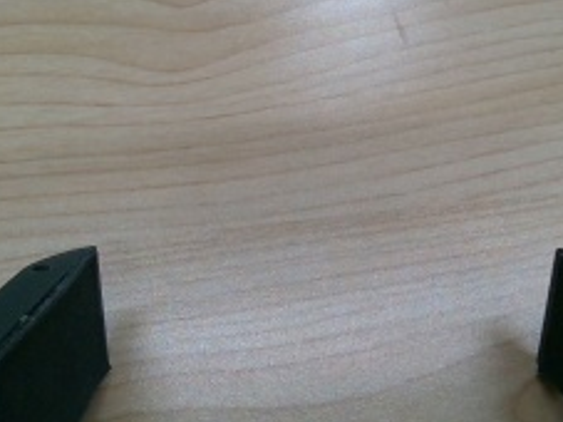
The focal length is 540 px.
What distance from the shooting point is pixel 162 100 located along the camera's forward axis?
135mm

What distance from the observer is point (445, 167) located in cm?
12.5

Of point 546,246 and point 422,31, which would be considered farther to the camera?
point 422,31

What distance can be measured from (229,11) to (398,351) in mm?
104

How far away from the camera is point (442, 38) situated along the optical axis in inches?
5.83

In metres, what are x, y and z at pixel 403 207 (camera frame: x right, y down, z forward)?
(0.027, -0.001, 0.119)

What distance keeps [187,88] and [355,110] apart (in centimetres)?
4.3

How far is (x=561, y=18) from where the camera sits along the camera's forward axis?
0.153 metres

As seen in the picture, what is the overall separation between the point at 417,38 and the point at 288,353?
0.094 m

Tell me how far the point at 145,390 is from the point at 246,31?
98 millimetres

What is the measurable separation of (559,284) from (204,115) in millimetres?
86

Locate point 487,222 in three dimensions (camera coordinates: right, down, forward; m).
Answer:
(0.045, 0.003, 0.118)

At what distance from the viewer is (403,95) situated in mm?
137

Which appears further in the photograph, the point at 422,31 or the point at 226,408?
the point at 422,31

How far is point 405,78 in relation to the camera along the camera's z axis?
0.459 ft

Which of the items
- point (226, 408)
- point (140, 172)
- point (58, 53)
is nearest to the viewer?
point (226, 408)

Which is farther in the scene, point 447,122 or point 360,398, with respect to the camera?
point 447,122

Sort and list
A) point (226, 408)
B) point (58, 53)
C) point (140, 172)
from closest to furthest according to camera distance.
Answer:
point (226, 408)
point (140, 172)
point (58, 53)

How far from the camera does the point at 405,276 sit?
0.110 m

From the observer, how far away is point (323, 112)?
134mm

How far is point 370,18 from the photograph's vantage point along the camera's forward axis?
152 millimetres

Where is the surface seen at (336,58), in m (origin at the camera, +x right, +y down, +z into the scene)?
(0.014, -0.040, 0.144)

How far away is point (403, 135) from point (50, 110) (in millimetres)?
86
